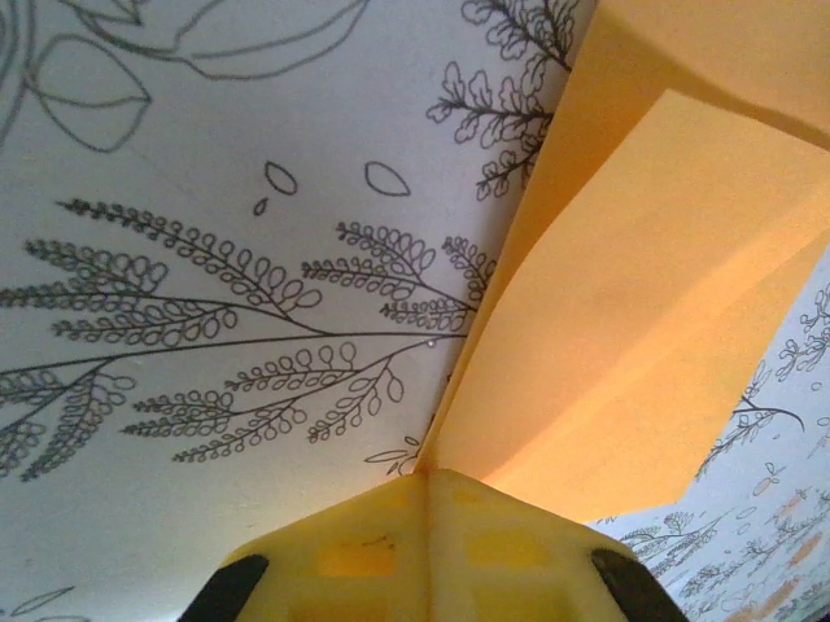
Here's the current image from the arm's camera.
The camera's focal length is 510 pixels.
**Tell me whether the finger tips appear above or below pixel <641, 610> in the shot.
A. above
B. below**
A

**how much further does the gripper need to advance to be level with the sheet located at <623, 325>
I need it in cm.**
1.7 cm.

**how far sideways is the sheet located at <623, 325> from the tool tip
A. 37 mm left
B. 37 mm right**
B

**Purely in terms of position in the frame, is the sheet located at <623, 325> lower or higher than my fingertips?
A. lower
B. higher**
B

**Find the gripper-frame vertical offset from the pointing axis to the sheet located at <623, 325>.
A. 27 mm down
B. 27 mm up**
B

